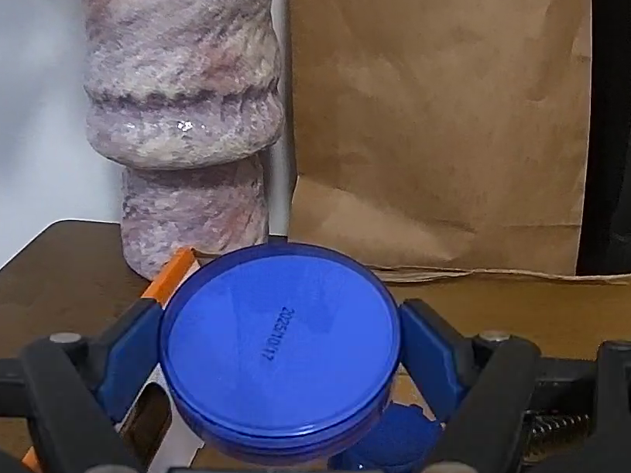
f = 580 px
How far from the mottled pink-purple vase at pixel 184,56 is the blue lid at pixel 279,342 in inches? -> It comes to 8.6 inches.
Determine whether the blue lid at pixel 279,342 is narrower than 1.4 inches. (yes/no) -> No.
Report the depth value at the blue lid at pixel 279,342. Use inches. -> Approximately 5.5 inches.
